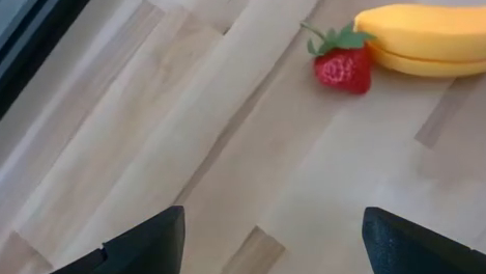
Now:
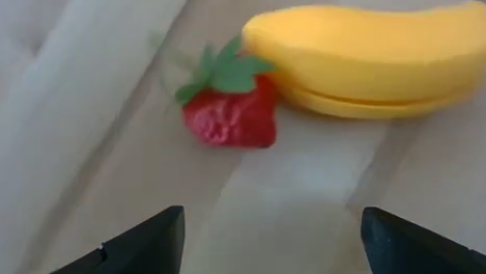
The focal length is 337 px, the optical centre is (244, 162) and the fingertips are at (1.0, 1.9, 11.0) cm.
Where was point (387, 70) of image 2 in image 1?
[448, 39]
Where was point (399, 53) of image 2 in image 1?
[457, 29]
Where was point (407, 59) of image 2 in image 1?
[463, 32]
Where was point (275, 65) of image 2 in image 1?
[375, 38]
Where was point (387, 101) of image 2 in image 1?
[448, 60]
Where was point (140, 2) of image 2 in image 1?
out of view
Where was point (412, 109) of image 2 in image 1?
[467, 67]
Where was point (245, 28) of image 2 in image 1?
[356, 18]
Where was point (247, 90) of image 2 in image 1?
[360, 48]
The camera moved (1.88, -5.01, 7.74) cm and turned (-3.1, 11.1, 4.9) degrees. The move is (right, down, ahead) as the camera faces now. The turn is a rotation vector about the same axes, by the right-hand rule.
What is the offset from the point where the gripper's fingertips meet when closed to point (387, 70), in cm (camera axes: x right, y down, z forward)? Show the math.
Match in image 1: (448, 39)
Lens distortion: small
Corrected for the turn = (448, 39) rotated by (3.1, -11.1, -4.9) degrees = (360, 16)
Parallax in y = 16 - 70 = -54 px
Pixels from centre = 16 - 162 = -146 px
Depth = (focal length · move down - pixels from centre · move ahead) / parallax = (337 · (-5.01) - (-146) · 7.74) / (-54) = (-1688.37 - (-1130.04)) / (-54) = -558.33 / (-54) = 10.3 cm
Right of the camera = (x - centre x) · depth / focal length = (387 - 244) · 10.3 / 337 = 4.4 cm
Down from the camera = (y - centre y) · depth / focal length = (70 - 162) · 10.3 / 337 = -2.8 cm
From the fingertips = (right, down, depth) - fingertips = (4.4, -2.8, 10.3) - (1.0, 1.9, 11.0) = (3.4, -4.7, -0.7) cm
Would closing now pinch that exact spot? no
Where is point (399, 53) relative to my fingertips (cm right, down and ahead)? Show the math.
Match in image 1: (457, 29)
Lens distortion: small
Corrected for the turn = (457, 29) rotated by (3.1, -11.1, -4.9) degrees = (367, 7)
Parallax in y = 7 - 53 = -46 px
Pixels from centre = 7 - 162 = -155 px
Depth = (focal length · move down - pixels from centre · move ahead) / parallax = (337 · (-5.01) - (-155) · 7.74) / (-46) = (-1688.37 - (-1199.7)) / (-46) = -488.67 / (-46) = 10.6 cm
Right of the camera = (x - centre x) · depth / focal length = (399 - 244) · 10.6 / 337 = 4.9 cm
Down from the camera = (y - centre y) · depth / focal length = (53 - 162) · 10.6 / 337 = -3.4 cm
From the fingertips = (right, down, depth) - fingertips = (4.9, -3.4, 10.6) - (1.0, 1.9, 11.0) = (3.9, -5.3, -0.4) cm
Would closing now pinch that exact spot? no
